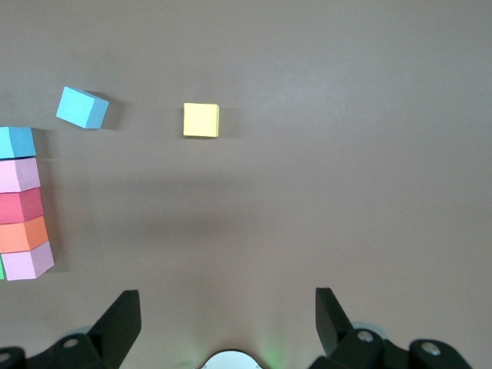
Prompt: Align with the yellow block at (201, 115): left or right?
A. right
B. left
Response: B. left

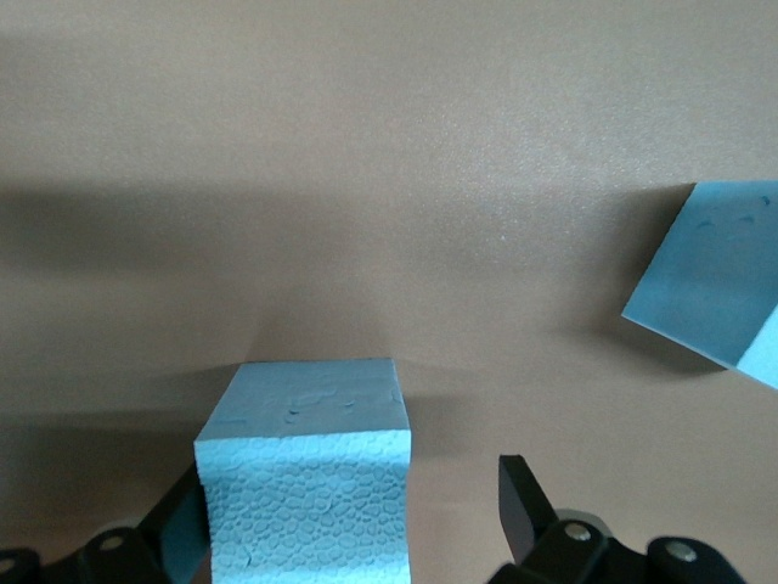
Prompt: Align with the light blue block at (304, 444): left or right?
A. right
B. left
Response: B. left

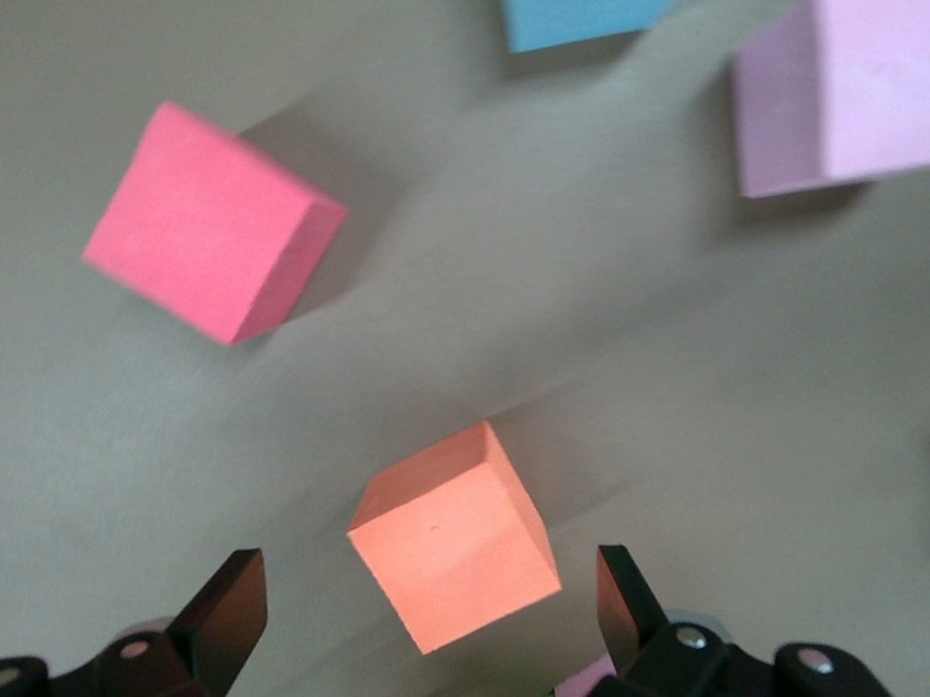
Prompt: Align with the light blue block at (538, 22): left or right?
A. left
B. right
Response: B. right

